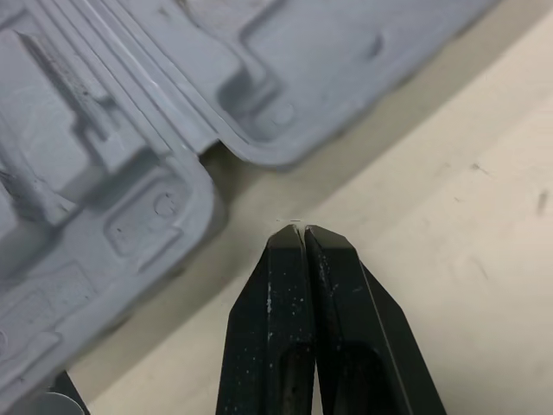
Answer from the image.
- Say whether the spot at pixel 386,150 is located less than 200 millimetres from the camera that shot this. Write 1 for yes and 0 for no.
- 1
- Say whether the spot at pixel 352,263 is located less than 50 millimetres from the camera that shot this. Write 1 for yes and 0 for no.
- 0
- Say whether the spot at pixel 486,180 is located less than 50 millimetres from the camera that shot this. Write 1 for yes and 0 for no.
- 0
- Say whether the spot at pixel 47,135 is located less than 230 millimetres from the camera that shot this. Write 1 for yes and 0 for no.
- 1
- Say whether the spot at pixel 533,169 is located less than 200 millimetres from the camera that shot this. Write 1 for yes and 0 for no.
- 1
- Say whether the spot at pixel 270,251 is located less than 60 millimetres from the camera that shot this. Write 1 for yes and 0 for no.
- 0
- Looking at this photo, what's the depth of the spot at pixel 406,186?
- 101 millimetres
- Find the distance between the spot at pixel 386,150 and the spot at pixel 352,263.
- 45 millimetres
